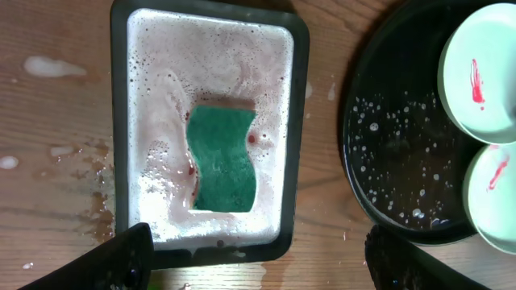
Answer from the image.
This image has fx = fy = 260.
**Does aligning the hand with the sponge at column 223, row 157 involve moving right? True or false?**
False

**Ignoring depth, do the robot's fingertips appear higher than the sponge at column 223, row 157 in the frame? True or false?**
False

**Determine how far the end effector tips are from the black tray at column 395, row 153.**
323 mm

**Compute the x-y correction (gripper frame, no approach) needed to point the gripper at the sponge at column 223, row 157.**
Left: 38 mm, down: 61 mm

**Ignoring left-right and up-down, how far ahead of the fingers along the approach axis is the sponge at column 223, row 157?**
172 mm

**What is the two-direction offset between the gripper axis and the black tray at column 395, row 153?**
Right: 185 mm, down: 95 mm

